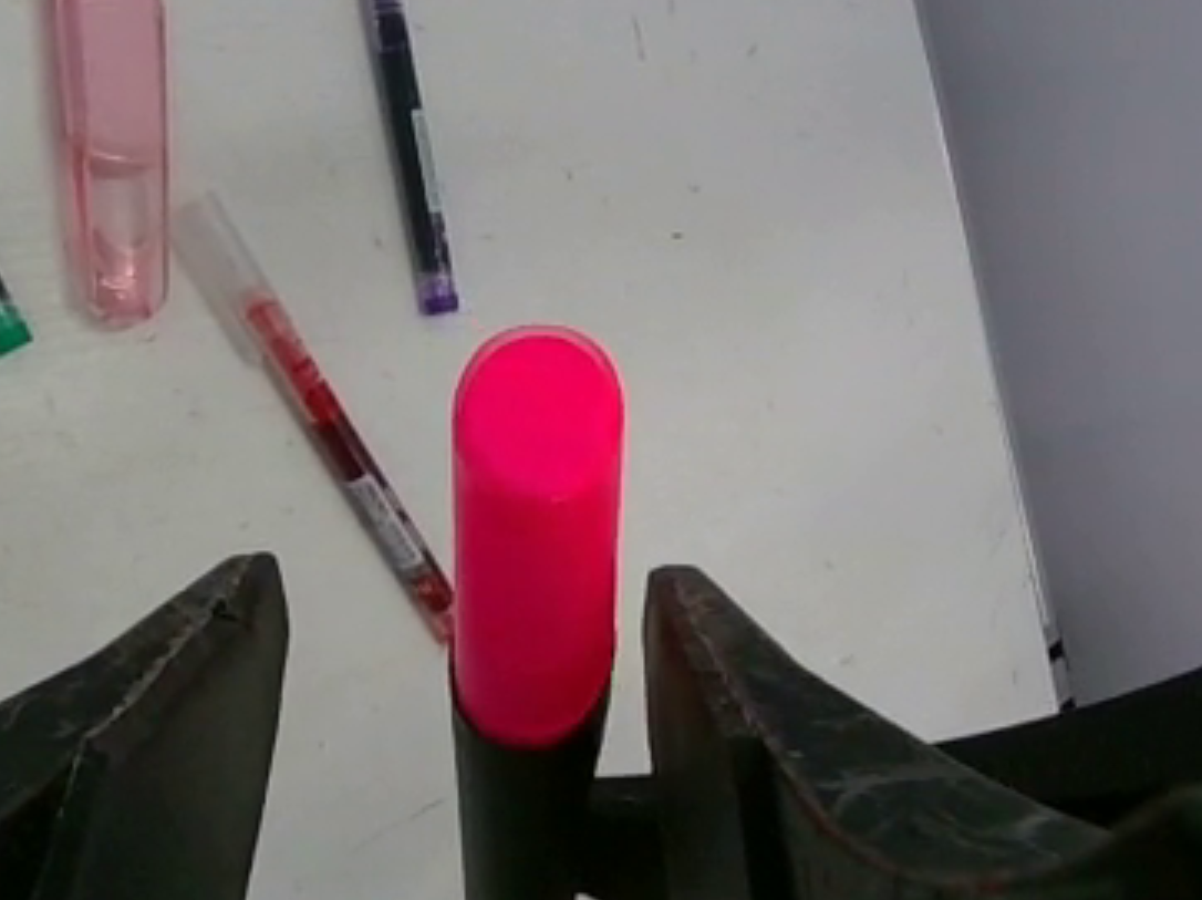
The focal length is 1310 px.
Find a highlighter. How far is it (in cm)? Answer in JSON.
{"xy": [107, 8], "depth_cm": 30.9}
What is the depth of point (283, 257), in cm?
34.8
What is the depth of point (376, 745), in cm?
35.5
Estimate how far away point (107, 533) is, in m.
0.310
